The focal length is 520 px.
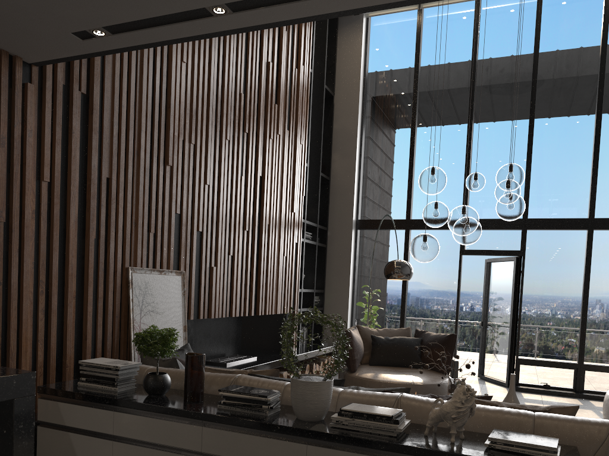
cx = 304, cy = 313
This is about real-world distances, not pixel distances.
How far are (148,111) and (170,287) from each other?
56.5 inches

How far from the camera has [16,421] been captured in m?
1.07

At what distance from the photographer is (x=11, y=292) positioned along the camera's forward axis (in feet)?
10.3

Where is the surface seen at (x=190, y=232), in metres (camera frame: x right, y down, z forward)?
(-1.06, -0.74, 4.82)

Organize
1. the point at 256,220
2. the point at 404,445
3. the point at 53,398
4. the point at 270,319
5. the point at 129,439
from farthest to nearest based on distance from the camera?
the point at 270,319 → the point at 256,220 → the point at 53,398 → the point at 129,439 → the point at 404,445

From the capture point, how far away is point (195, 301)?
4974 millimetres

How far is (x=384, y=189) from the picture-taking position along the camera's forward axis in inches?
334

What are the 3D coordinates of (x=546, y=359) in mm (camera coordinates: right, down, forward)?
(3542, 688, 7627)

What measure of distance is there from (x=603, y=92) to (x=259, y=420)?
23.9 feet

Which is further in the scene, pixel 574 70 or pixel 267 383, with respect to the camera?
pixel 574 70

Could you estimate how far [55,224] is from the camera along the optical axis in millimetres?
3396

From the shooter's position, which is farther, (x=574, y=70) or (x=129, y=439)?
(x=574, y=70)

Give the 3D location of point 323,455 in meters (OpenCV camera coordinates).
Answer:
(0.09, 0.66, 2.39)

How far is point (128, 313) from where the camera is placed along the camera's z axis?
13.5 ft

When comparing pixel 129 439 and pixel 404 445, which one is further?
pixel 129 439

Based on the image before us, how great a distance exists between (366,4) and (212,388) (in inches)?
85.0

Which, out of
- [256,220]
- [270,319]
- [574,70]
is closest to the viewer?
[256,220]

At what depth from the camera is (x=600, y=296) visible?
7339 mm

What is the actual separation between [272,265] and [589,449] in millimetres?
4547

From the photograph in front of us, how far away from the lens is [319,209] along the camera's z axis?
860 centimetres

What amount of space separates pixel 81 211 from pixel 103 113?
75 cm

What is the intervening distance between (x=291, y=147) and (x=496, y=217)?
334 centimetres

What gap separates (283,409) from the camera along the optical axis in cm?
277
